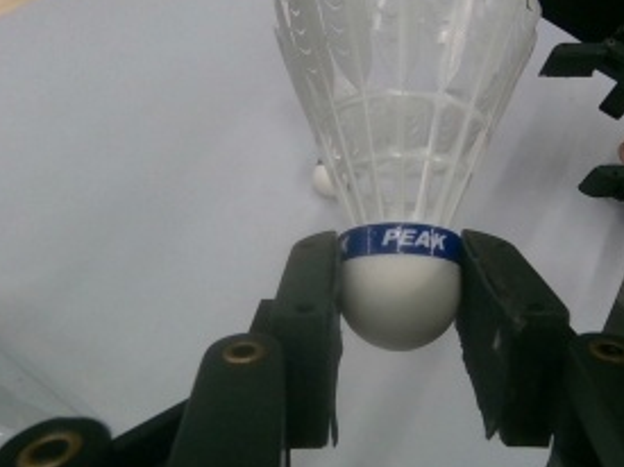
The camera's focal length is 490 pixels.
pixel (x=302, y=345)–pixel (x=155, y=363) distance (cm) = 24.4
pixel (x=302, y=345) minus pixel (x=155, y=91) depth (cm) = -30.6
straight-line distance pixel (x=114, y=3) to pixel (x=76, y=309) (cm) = 25.8
